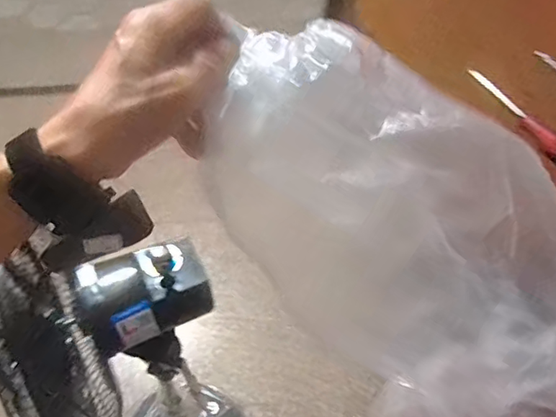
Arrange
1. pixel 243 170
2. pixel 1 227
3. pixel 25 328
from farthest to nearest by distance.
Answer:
pixel 25 328 > pixel 243 170 > pixel 1 227

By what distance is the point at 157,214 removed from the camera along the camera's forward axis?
1.565 metres

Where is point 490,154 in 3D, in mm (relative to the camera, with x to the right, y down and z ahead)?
(152, -38, 413)

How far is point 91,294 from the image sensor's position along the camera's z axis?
566 mm

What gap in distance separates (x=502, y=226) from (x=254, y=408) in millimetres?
1097

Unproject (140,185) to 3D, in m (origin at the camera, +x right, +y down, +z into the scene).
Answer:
(-0.411, -0.068, 1.581)

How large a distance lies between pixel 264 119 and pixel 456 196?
0.163m

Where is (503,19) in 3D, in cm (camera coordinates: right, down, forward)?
(44.3, -37.1, 116.6)

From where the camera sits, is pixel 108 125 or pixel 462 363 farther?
pixel 462 363

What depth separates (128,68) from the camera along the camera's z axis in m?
0.310

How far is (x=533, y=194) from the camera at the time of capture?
416 millimetres

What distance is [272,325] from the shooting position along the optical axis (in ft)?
4.885

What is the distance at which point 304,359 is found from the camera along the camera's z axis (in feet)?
4.771

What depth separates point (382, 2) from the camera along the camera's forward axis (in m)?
1.146

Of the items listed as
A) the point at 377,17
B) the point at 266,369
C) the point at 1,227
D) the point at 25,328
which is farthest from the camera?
the point at 266,369

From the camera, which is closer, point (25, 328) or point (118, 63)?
point (118, 63)

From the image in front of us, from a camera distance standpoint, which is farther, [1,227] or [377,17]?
[377,17]

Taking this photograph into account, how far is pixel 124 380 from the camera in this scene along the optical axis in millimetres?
1360

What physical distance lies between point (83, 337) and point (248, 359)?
873mm

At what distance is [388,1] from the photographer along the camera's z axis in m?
1.154

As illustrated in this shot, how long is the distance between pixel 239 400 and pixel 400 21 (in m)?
0.958

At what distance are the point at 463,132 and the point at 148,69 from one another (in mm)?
229
